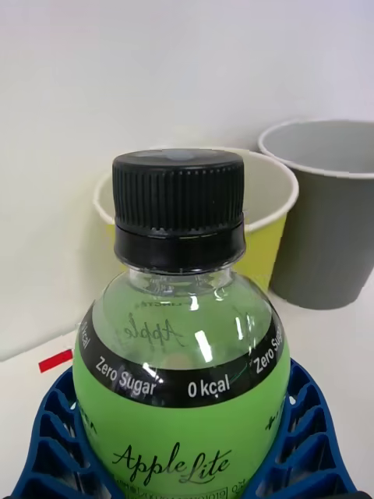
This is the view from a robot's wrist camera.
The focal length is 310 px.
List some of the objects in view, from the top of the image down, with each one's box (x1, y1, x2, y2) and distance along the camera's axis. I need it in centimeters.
1. gray paper cup: [259, 120, 374, 310]; 39.5 cm
2. yellow paper cup: [93, 147, 298, 292]; 34.9 cm

